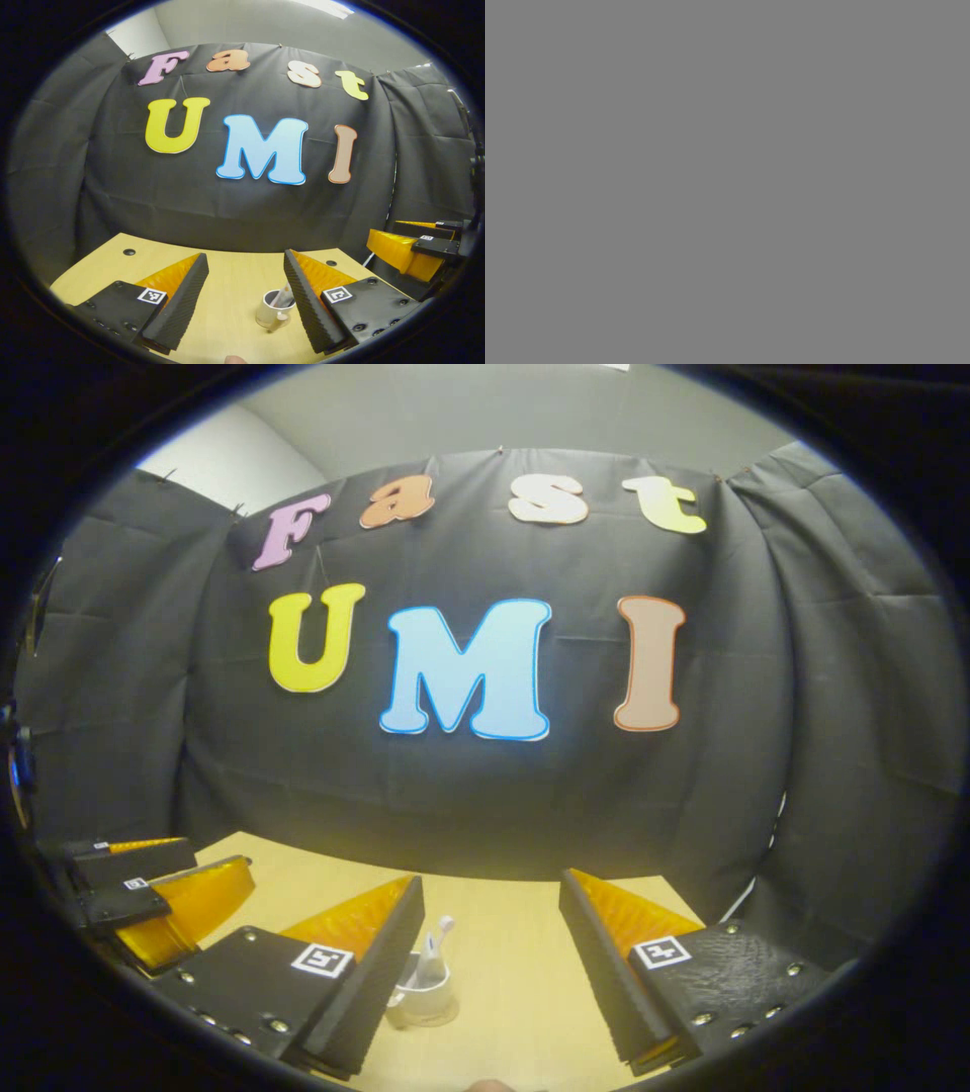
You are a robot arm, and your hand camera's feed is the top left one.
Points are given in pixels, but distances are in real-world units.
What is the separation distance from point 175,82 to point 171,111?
179mm

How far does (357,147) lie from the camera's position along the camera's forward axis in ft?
1.95

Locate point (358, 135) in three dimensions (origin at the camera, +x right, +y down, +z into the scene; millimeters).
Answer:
(542, -253, 587)

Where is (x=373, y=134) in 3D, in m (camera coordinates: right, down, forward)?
(0.664, -0.278, 0.583)

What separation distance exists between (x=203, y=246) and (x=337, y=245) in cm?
64.3

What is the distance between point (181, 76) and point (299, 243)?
998mm

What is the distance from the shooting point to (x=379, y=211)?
0.63 meters

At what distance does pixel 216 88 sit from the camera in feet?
1.82

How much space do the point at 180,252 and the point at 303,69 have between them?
109.9 centimetres

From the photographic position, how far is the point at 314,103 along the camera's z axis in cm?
56.9

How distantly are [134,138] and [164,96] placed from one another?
24.7 cm

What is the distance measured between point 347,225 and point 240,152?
62.7cm

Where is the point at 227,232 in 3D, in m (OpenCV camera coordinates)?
(-0.059, 0.232, 0.620)

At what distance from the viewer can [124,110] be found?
55.0 centimetres

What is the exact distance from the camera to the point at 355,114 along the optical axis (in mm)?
575

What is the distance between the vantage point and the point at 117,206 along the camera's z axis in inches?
23.43

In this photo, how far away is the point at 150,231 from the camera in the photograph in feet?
2.00

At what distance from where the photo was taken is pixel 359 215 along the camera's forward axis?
62.9 cm
